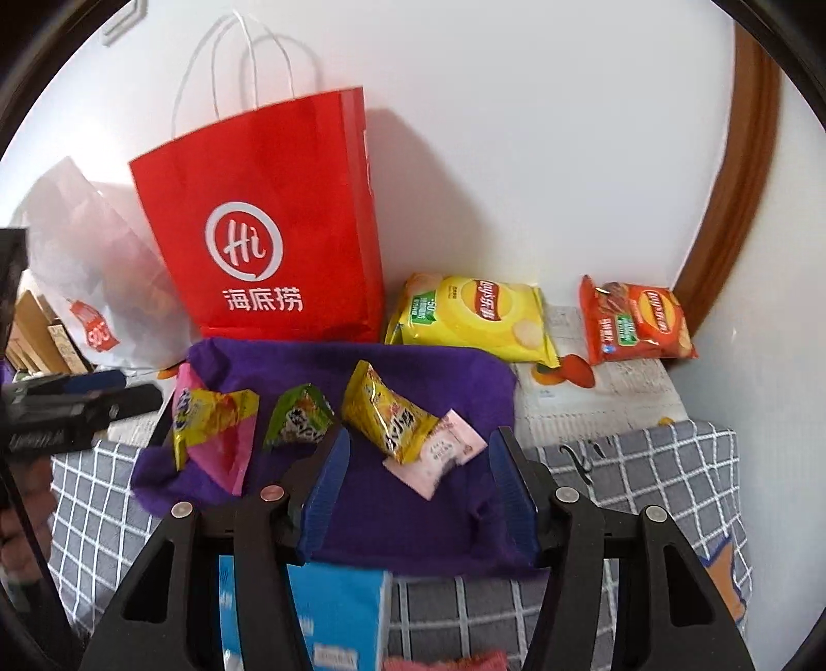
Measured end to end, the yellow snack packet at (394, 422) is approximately 8.0 centimeters.
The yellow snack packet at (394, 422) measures 4.4 centimeters across.
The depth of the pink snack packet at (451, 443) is 25.3 centimeters.
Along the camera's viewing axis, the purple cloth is 22.0 centimeters out.
